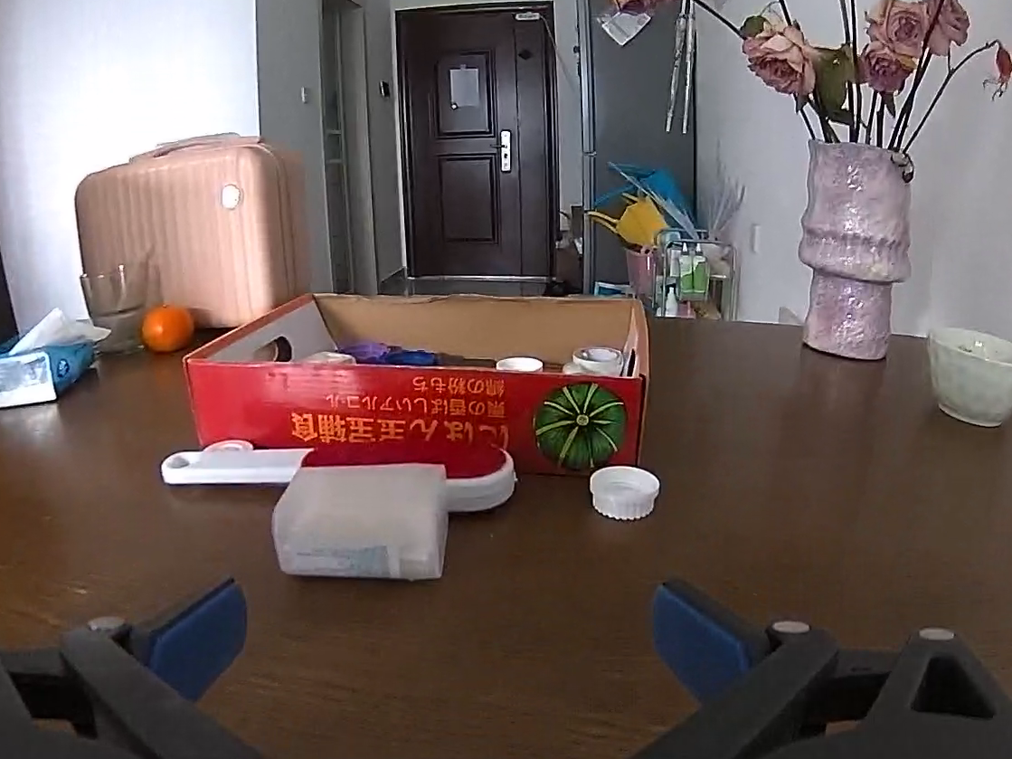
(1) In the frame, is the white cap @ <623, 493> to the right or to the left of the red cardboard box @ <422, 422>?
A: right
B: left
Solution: A
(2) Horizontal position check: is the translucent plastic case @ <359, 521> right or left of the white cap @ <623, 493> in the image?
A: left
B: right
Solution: A
